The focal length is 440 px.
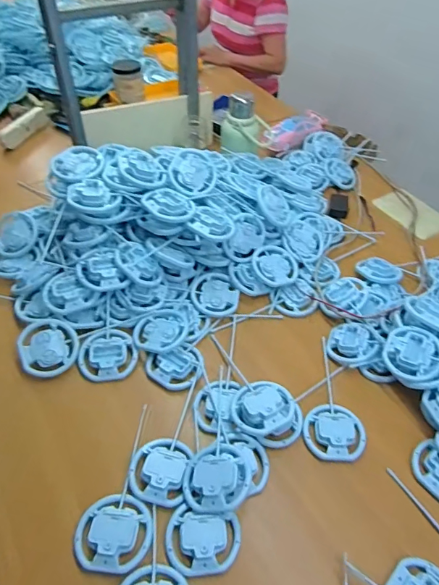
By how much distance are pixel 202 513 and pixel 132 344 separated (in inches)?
13.31

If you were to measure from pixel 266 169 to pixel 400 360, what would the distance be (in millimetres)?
665

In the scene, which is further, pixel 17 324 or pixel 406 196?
pixel 406 196

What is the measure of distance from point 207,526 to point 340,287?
0.546 meters

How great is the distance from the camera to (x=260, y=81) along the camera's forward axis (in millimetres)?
2145

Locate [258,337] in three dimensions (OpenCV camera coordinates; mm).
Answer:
(83, 93, 898)

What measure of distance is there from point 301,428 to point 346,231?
22.87 inches

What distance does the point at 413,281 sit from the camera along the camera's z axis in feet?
3.293

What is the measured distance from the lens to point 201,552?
1.995 feet

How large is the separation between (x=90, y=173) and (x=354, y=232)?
0.661 m

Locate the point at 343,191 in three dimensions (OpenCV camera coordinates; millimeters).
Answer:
(365, -298, 1270)

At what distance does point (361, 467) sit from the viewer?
728 mm

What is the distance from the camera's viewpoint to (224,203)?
0.957 meters

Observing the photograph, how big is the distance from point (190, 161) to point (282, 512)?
69.7cm

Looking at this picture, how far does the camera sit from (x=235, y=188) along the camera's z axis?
3.256ft

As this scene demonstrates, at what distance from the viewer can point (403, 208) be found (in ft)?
3.995

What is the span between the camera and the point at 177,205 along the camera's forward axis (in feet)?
2.868

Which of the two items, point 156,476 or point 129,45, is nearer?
point 156,476

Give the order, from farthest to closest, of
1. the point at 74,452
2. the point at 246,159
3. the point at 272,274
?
the point at 246,159 > the point at 272,274 > the point at 74,452

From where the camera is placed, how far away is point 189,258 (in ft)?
3.093

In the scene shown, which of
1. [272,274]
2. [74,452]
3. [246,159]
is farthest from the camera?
[246,159]

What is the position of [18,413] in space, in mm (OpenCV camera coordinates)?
(-340, 205, 763)

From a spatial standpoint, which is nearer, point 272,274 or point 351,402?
point 351,402
